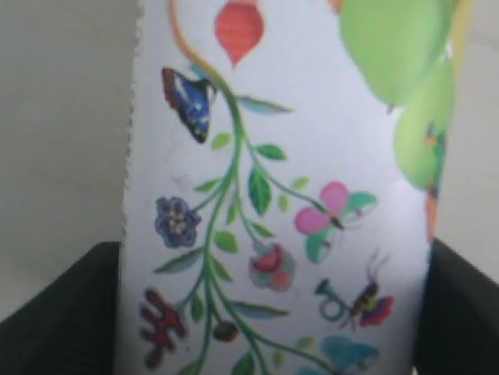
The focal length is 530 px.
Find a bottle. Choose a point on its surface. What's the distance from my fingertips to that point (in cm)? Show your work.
Where the fingertips would meet: pixel (266, 279), depth ≈ 12.0 cm
Bottle: pixel (283, 164), depth ≈ 8.7 cm
Forward = object depth - fingertip depth = 8.7 - 12.0 = -3.3 cm
Right of the fingertips ≈ 0.2 cm
Down from the fingertips ≈ -2.8 cm
Distance = sqrt(forward^2 + right^2 + down^2) = sqrt((-3.3)^2 + 0.2^2 + (-2.8)^2) = 4.3 cm
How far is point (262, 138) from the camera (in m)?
0.087
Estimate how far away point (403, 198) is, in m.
0.091
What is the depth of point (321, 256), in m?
0.089
